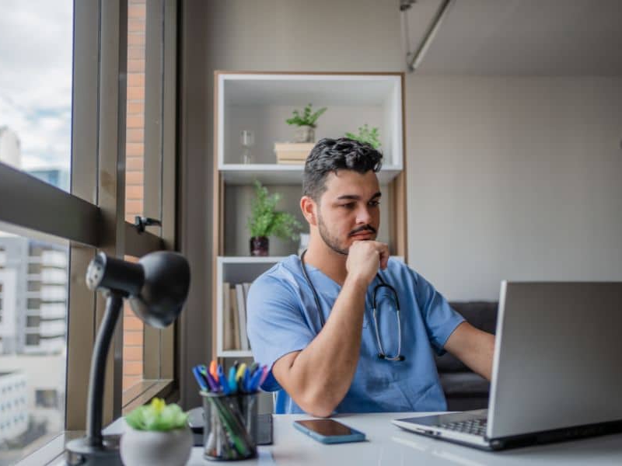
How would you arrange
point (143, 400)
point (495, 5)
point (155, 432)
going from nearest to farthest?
point (155, 432) < point (143, 400) < point (495, 5)

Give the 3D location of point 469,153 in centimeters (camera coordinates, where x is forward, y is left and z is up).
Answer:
(404, -98, 49)

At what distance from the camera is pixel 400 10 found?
3.48 meters

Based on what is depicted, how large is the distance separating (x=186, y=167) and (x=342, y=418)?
2.47m

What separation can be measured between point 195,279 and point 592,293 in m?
2.75

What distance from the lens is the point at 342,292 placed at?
4.90 feet

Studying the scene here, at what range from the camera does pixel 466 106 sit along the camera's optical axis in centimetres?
405

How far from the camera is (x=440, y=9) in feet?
10.9

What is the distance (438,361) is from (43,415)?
247 centimetres

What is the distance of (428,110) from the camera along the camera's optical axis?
4.05m

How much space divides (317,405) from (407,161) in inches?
113

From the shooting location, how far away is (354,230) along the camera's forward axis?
5.64ft

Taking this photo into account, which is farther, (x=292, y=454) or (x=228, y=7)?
(x=228, y=7)

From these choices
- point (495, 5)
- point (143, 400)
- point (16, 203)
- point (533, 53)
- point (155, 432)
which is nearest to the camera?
point (155, 432)

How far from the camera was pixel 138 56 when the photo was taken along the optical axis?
282cm

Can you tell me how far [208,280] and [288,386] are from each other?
2246mm

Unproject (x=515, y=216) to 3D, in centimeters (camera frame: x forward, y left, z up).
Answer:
(404, -127, 10)

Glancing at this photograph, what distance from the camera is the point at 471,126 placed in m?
4.04

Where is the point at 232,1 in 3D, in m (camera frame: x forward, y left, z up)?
(3.74, 0.45, 1.32)

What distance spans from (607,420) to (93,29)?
1.69 metres

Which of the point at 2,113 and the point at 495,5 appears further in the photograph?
the point at 495,5

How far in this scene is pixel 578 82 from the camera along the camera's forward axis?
411 cm

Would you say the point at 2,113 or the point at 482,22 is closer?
the point at 2,113
